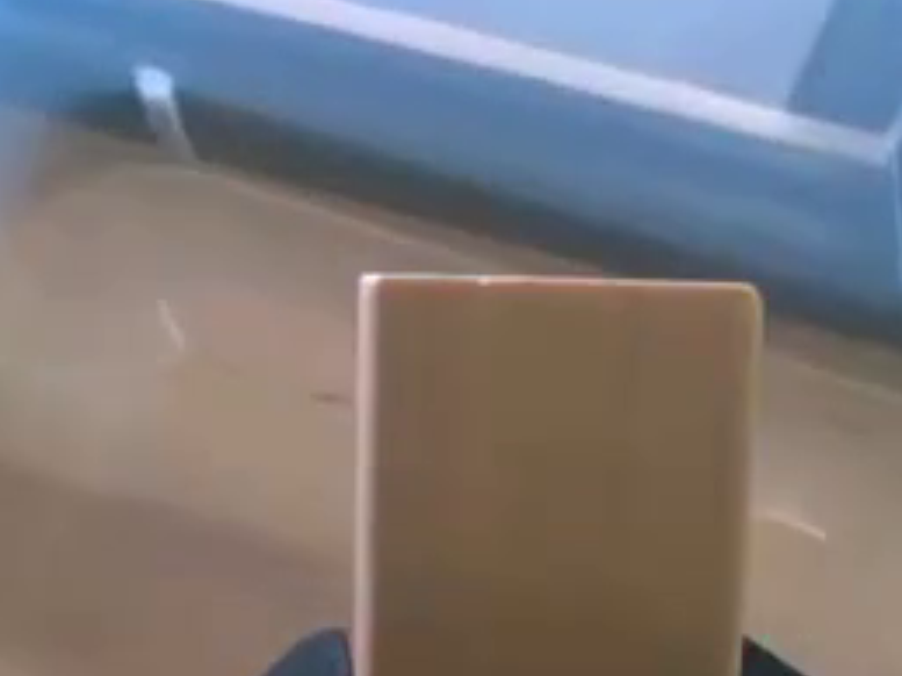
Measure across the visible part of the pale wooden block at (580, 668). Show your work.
True span: about 2.9 cm
Edges: (361, 664), (737, 671)
Span in the image = sqrt((737 - 361)^2 + (671 - 664)^2) = 376 px
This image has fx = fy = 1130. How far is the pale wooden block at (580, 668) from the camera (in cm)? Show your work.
Distance = focal length * true span / span in the image = 1130 * 2.9 / 376 = 8.7 cm
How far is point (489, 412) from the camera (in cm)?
8.5
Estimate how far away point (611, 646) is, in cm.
8.6
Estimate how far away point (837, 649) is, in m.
0.178
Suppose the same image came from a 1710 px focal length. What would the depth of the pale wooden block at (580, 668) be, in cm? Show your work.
Distance = focal length * true span / span in the image = 1710 * 2.9 / 376 = 13.2 cm
